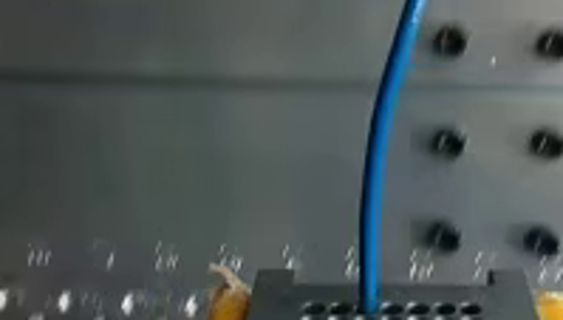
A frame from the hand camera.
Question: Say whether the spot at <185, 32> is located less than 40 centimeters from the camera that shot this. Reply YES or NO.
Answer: YES.

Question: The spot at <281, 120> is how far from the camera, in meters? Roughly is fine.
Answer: Around 0.26 meters.

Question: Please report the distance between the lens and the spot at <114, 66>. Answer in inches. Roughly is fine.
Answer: Around 10 inches.

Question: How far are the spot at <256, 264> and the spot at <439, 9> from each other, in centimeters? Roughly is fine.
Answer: Around 10 centimeters.

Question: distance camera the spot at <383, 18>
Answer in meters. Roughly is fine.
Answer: Around 0.25 meters.

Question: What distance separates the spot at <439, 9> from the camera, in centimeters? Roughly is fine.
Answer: Around 25 centimeters.

